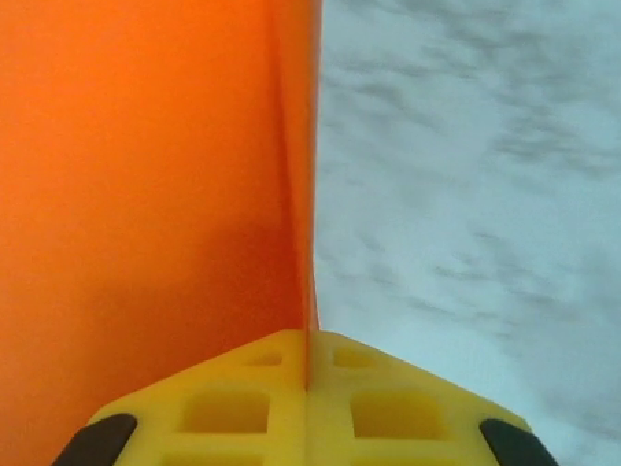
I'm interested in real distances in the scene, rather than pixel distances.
Question: What's the as-the-crow-flies distance from pixel 124,410 to pixel 549,350? Tell me briefly.
Answer: 384 millimetres

Question: Find the distance between pixel 268,340 and pixel 321,291. Tell me briefly.
Answer: roughly 205 millimetres

Question: How far back from the lens is pixel 268,340? Tell me briefly.
Answer: About 86 millimetres from the camera.

Question: How far back from pixel 321,291 is pixel 388,14 along the optical axis? Tell me briefly.
Answer: Roughly 86 millimetres.

Question: How far is pixel 549,350 from me, looking through this camera? Tell me briefly.
Answer: Close to 392 millimetres.

Question: distance between pixel 388,14 and pixel 491,99? Tell me briefly.
Answer: Around 113 millimetres, point to point.

Question: Find which of pixel 454,192 and pixel 124,410 lies farther from the camera. Tell me briefly.
Answer: That would be pixel 454,192.

Question: Are the camera and pixel 491,99 more than 300 millimetres apart?
Answer: yes

